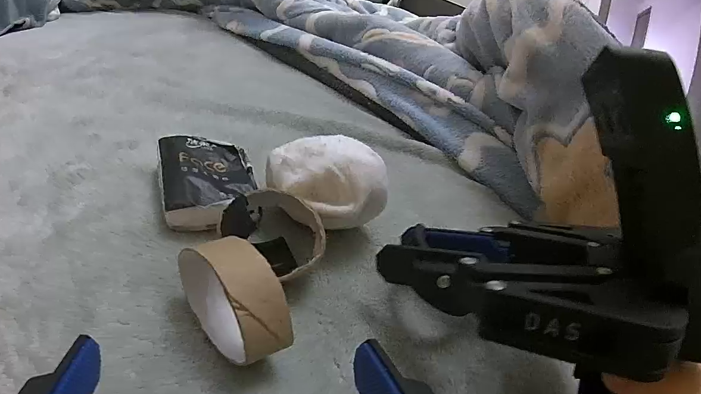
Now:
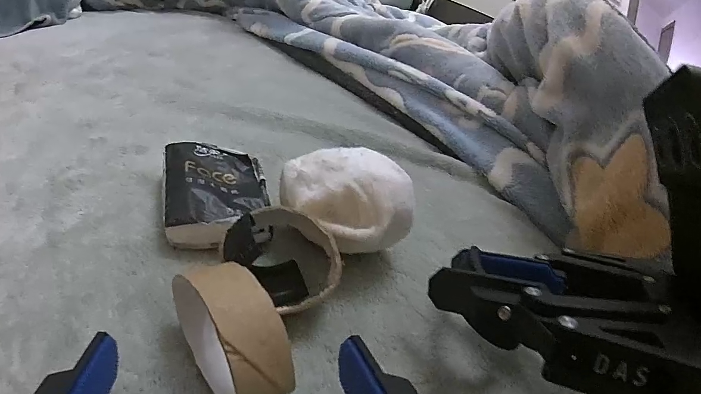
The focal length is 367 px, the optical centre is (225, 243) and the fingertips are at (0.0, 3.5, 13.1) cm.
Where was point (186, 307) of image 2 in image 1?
[191, 278]
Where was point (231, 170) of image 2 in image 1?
[221, 160]
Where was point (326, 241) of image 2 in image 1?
[311, 218]
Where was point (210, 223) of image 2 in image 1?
[206, 206]
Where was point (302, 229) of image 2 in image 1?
[288, 209]
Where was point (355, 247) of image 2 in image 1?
[337, 223]
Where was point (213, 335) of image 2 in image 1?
[220, 298]
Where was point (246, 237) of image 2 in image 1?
[242, 214]
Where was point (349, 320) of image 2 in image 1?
[335, 288]
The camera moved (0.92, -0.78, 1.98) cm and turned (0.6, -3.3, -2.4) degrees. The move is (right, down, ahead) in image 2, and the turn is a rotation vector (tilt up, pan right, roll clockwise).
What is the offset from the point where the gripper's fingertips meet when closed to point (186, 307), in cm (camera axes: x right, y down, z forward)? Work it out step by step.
Same point in image 1: (191, 278)
Lens distortion: small
Without the rotation = (191, 278) rotated by (-0.6, 3.3, 2.4) degrees = (211, 281)
Parallax in y = 281 − 307 = -26 px
Pixels from centre = 281 − 243 = 38 px
Depth = (focal length × move down − pixels from centre × move ahead) ÷ parallax = (367 × (-0.78) − 38 × 1.98) ÷ (-26) = (-286.26 − 75.24) ÷ (-26) = -361.5 ÷ (-26) = 13.9 cm
Right of the camera = (x − centre x) × depth ÷ focal length = (186 − 225) × 13.9 ÷ 367 = -1.5 cm
Down from the camera = (y − centre y) × depth ÷ focal length = (307 − 243) × 13.9 ÷ 367 = 2.4 cm
Offset = (right, down, depth) − fingertips = (-1.5, 2.4, 13.9) − (0.0, 3.5, 13.1) = (-1.5, -1.1, 0.8) cm
Between the fingers? maybe
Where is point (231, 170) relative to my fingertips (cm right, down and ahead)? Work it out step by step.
Same point in image 1: (221, 160)
Lens distortion: small
Without the rotation = (221, 160) rotated by (-0.6, 3.3, 2.4) degrees = (246, 164)
Parallax in x = 246 − 231 = 15 px
Pixels from centre = 246 − 225 = 21 px
Depth = (focal length × move right − pixels from centre × move ahead) ÷ parallax = (367 × 0.92 − 21 × 1.98) ÷ 15 = (337.64 − 41.58) ÷ 15 = 296.06 ÷ 15 = 19.7 cm
Right of the camera = (x − centre x) × depth ÷ focal length = (231 − 225) × 19.7 ÷ 367 = 0.3 cm
Down from the camera = (y − centre y) × depth ÷ focal length = (170 − 243) × 19.7 ÷ 367 = -3.9 cm
Offset = (right, down, depth) − fingertips = (0.3, -3.9, 19.7) − (0.0, 3.5, 13.1) = (0.3, -7.4, 6.6) cm
Between the fingers? no
